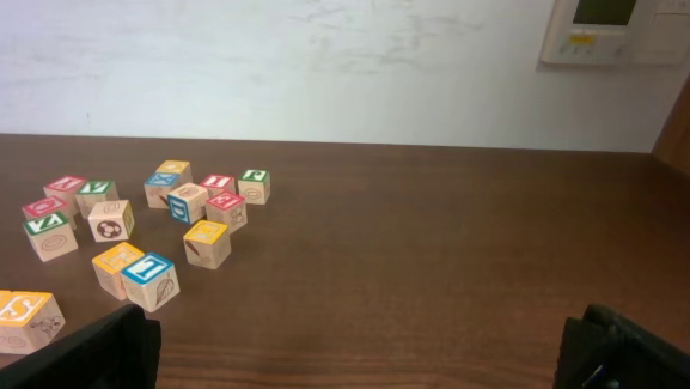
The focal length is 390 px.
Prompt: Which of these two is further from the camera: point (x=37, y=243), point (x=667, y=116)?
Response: The farther one is point (x=667, y=116).

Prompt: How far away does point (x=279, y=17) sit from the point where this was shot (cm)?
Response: I'd estimate 52.7 centimetres.

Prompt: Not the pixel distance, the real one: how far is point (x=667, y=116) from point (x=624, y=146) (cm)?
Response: approx 7.4 centimetres

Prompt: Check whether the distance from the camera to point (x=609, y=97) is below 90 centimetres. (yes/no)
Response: yes

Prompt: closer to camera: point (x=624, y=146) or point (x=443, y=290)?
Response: Point (x=443, y=290) is in front.

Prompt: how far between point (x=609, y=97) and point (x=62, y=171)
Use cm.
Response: 80.4 centimetres or so.

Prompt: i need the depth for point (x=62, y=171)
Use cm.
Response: 50.1 centimetres from the camera.

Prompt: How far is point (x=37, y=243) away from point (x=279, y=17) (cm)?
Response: About 39.0 centimetres.

